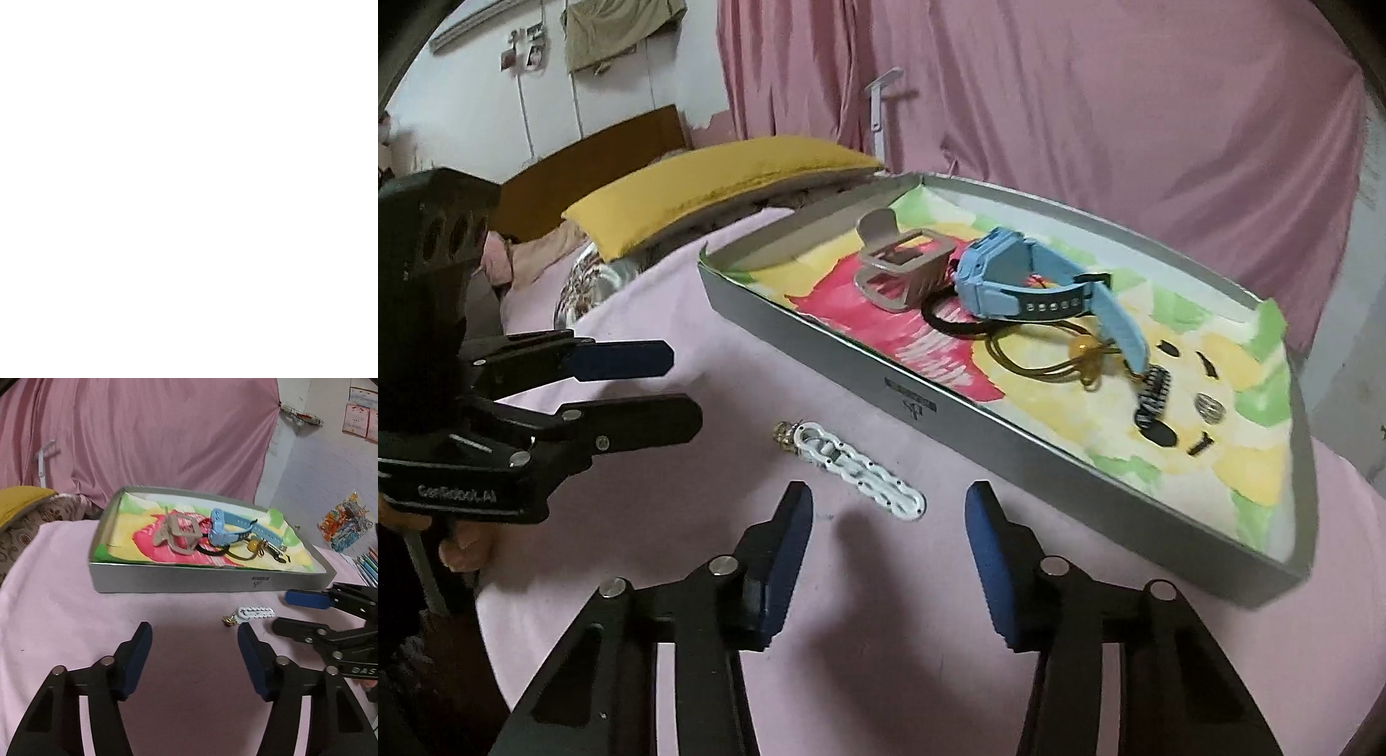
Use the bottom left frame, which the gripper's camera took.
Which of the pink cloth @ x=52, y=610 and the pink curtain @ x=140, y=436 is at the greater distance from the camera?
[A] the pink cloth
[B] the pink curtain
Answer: [B] the pink curtain
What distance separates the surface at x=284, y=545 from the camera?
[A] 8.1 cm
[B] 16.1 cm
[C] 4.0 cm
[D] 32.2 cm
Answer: [D] 32.2 cm
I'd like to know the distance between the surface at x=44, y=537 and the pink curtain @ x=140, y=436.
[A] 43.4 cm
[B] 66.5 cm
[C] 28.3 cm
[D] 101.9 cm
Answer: [D] 101.9 cm
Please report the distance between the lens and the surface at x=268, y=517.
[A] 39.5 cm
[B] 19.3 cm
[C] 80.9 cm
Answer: [A] 39.5 cm
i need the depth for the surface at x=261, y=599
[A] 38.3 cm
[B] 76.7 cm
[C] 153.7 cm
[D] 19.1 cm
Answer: [D] 19.1 cm
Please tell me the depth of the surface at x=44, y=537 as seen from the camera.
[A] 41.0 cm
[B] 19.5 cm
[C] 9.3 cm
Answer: [B] 19.5 cm
